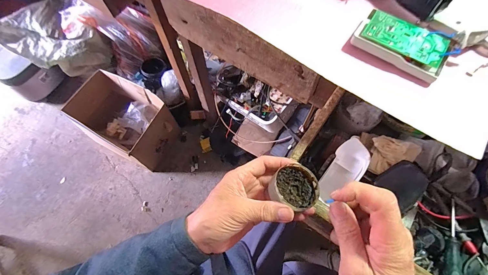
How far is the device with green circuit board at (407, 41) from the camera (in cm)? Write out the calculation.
Edges: (361, 22), (445, 63)
Real size ≈ 12.3 cm
Size in the image = √((445 - 361)² + (63 - 22)²) = 93 px
Focal length ≈ 250 px
Depth = focal length × real size / size in the image = 250 × 12.3 / 93 = 33.1 cm
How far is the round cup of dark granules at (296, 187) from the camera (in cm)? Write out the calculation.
Edges: (267, 188), (318, 187)
Real size ≈ 5.9 cm
Size in the image = √((318 - 267)² + (188 - 187)²) = 51 px
Depth = focal length × real size / size in the image = 250 × 5.9 / 51 = 28.9 cm
